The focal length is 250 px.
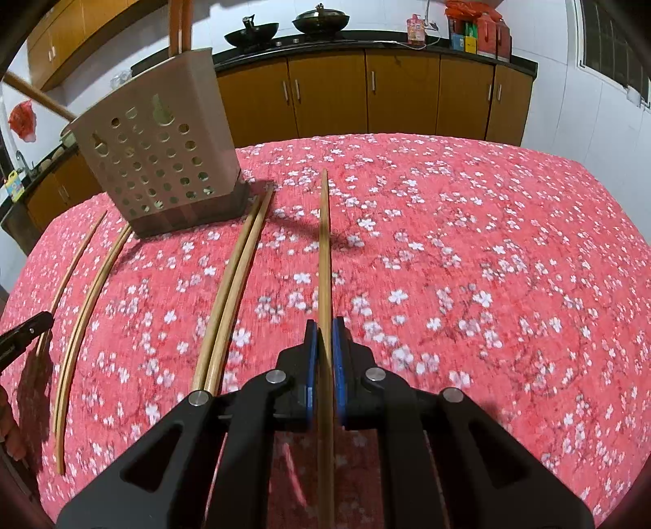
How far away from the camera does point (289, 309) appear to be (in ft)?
0.466

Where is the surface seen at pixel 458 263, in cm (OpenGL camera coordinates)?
(9.0, 0.1, -15.2)

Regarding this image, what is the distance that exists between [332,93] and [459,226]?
1.209 m

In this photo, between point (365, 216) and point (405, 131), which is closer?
point (365, 216)

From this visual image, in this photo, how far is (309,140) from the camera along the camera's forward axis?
0.294 m

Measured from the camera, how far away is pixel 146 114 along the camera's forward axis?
4.68 inches

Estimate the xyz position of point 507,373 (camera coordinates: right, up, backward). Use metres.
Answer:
(0.099, -0.059, -0.099)

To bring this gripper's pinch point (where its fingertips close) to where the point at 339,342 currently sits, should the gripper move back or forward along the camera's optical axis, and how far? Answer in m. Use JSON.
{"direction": "back", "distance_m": 0.032}

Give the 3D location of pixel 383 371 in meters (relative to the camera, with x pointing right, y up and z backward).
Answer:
(0.020, -0.036, -0.078)

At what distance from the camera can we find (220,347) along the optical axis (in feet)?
0.412

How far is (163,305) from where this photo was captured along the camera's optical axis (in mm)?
150

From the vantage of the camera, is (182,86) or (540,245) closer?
(182,86)

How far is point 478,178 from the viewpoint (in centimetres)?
22.1

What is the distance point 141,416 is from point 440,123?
1613 mm

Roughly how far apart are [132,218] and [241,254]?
13.4cm

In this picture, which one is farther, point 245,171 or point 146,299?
point 245,171

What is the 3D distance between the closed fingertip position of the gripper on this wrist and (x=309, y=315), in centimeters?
1.6

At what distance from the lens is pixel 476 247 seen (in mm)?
159

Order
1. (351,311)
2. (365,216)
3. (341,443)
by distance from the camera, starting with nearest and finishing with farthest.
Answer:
(341,443) → (351,311) → (365,216)

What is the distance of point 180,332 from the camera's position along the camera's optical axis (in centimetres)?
13.6

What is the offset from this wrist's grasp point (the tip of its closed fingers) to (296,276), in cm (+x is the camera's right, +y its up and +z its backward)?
(-1.9, 2.9, -2.8)

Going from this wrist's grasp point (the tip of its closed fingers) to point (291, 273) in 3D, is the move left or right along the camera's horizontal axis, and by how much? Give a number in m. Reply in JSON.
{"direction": "left", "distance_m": 0.022}

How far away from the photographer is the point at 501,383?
97mm

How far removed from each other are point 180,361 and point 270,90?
128.6 centimetres

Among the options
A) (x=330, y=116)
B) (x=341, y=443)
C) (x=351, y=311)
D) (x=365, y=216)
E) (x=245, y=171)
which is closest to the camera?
(x=341, y=443)

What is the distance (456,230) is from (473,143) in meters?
0.215

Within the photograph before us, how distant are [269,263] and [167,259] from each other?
95 mm
